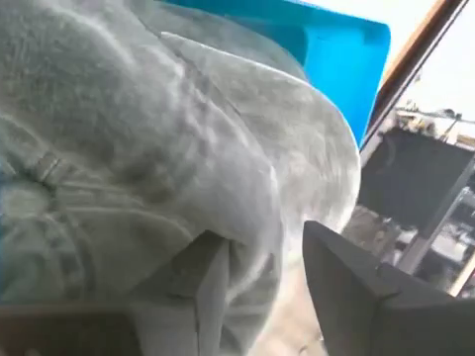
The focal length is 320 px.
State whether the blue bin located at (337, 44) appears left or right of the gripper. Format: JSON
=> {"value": "right"}
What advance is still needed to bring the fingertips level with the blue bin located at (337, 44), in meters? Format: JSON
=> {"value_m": 0.174}
